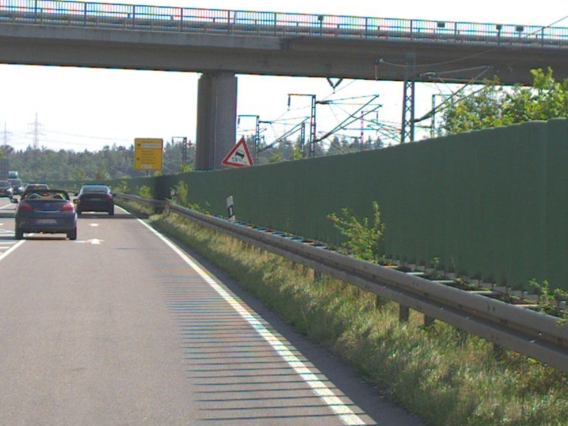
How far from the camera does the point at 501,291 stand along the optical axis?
19.0 m

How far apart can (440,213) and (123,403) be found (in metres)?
6.46

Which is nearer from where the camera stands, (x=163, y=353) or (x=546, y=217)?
(x=546, y=217)

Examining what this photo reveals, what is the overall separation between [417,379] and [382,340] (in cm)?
428

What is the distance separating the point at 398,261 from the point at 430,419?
9.57 metres

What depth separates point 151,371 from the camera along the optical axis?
19.4 m

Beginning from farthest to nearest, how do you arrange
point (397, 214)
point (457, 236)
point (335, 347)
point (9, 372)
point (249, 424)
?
1. point (397, 214)
2. point (335, 347)
3. point (457, 236)
4. point (9, 372)
5. point (249, 424)

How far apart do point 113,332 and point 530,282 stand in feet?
26.2

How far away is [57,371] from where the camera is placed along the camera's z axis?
19.2 meters

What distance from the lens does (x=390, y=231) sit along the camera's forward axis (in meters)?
26.6

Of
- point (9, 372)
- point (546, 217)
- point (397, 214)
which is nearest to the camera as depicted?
point (546, 217)

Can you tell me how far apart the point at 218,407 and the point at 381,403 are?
4.19ft

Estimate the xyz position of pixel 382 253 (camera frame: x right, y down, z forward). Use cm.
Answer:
(107, 44, 2566)

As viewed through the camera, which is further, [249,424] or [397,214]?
[397,214]

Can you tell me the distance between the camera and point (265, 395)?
17.4m

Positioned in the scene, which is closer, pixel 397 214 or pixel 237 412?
pixel 237 412

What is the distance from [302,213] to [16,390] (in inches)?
907

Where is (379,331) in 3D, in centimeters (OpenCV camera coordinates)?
(93, 115, 2296)

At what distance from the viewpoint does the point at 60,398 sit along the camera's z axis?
17.1m

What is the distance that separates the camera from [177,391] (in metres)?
17.6

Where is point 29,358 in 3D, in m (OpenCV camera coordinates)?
(-2.26, 1.28, 20.67)

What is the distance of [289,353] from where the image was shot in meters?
21.4

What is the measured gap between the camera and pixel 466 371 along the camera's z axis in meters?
19.0
